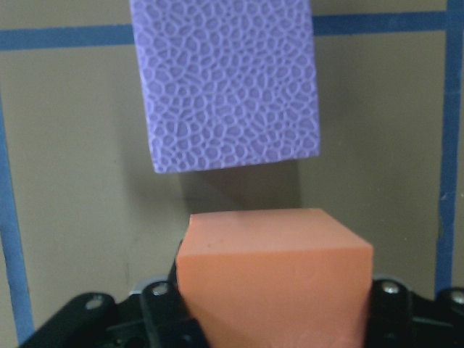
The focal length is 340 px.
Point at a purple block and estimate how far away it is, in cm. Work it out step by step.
Pixel: (233, 80)
Edges: (142, 87), (315, 74)
Apparent size = √((315 - 142)² + (87 - 74)²) = 173 px
Real size ≈ 5.7 cm
Distance = focal length · real size / apparent size = 340 · 5.7 / 173 = 11.2 cm
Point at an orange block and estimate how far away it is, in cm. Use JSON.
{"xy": [276, 275], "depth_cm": 10.8}
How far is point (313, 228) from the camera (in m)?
0.136
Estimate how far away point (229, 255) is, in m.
0.107
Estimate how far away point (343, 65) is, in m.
0.177
